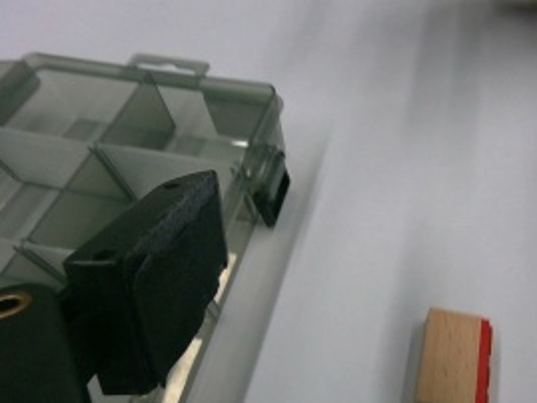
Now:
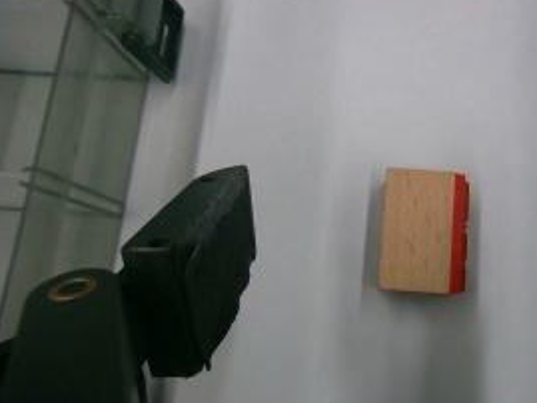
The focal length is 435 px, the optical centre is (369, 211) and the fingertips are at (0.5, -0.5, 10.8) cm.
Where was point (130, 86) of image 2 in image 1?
[241, 225]
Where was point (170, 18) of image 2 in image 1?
[282, 185]
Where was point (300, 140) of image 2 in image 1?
[361, 282]
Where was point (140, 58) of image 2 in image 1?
[260, 209]
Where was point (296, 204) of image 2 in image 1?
[352, 330]
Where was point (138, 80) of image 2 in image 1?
[248, 222]
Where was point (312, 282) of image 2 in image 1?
[358, 396]
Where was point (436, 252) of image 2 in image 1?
[465, 377]
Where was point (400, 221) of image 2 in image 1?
[437, 350]
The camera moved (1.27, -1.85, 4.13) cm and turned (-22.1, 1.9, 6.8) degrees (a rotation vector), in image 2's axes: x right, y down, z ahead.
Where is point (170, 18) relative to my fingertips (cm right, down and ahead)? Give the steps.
Match in image 1: (282, 185)
Lens distortion: small
Without the rotation = (282, 185) rotated by (22.1, -1.9, -6.8) degrees = (244, 16)
Disparity in x = 244 - 170 = 74 px
Pixels from centre = 244 - 369 = -125 px
Depth = (focal length × move right - pixels from centre × move ahead) / disparity = (435 × 1.27 - (-125) × 4.13) / 74 = (552.45 - (-516.25)) / 74 = 1068.7 / 74 = 14.4 cm
Right of the camera = (x - centre x) × depth / focal length = (170 - 369) × 14.4 / 435 = -6.6 cm
Down from the camera = (y - centre y) × depth / focal length = (18 - 211) × 14.4 / 435 = -6.4 cm
Offset = (right, down, depth) - fingertips = (-6.6, -6.4, 14.4) - (0.5, -0.5, 10.8) = (-7.1, -5.9, 3.6) cm
If I closed now, would that point be between the fingertips? no
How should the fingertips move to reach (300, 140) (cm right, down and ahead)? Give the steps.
Match in image 1: (361, 282)
Lens distortion: small
Without the rotation = (361, 282) rotated by (22.1, -1.9, -6.8) degrees = (345, 114)
Disparity in x = 345 - 300 = 45 px
Pixels from centre = 345 - 369 = -24 px
Depth = (focal length × move right - pixels from centre × move ahead) / disparity = (435 × 1.27 - (-24) × 4.13) / 45 = (552.45 - (-99.12)) / 45 = 651.57 / 45 = 14.5 cm
Right of the camera = (x - centre x) × depth / focal length = (300 - 369) × 14.5 / 435 = -2.3 cm
Down from the camera = (y - centre y) × depth / focal length = (140 - 211) × 14.5 / 435 = -2.4 cm
Offset = (right, down, depth) - fingertips = (-2.3, -2.4, 14.5) - (0.5, -0.5, 10.8) = (-2.8, -1.9, 3.7) cm
If I closed now, would that point be between the fingertips? no
